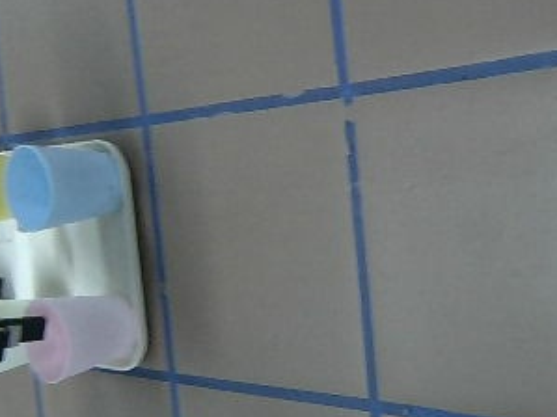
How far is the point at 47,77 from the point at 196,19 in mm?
231

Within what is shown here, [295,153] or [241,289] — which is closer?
[295,153]

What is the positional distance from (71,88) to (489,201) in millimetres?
478

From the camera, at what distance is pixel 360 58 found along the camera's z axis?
625 mm

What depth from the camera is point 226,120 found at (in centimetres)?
73.1

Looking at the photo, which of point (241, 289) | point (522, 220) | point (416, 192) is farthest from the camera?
point (241, 289)

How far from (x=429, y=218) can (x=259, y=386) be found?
235 mm

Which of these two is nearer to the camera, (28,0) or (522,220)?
(522,220)

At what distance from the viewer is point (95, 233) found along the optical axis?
88.1 cm

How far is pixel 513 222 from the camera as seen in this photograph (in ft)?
1.80

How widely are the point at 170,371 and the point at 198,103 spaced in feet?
0.83

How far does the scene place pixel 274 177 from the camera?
69.9cm

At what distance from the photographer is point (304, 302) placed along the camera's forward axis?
69.1cm

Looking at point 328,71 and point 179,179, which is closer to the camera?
point 328,71

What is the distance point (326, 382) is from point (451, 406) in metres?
0.12

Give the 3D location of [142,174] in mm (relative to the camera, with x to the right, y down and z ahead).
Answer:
(-123, -31, 818)

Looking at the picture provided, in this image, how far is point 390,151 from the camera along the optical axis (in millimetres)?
614

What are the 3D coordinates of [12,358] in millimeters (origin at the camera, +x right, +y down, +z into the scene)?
(-261, 149, 896)

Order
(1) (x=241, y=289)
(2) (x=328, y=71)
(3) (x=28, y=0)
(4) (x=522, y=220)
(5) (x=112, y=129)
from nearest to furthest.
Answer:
(4) (x=522, y=220) < (2) (x=328, y=71) < (1) (x=241, y=289) < (5) (x=112, y=129) < (3) (x=28, y=0)

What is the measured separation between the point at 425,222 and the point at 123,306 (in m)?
0.35

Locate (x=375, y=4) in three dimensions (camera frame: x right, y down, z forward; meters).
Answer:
(0.068, -0.144, 0.610)

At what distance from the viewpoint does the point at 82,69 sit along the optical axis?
2.834 feet

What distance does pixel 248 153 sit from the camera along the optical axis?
71.7cm
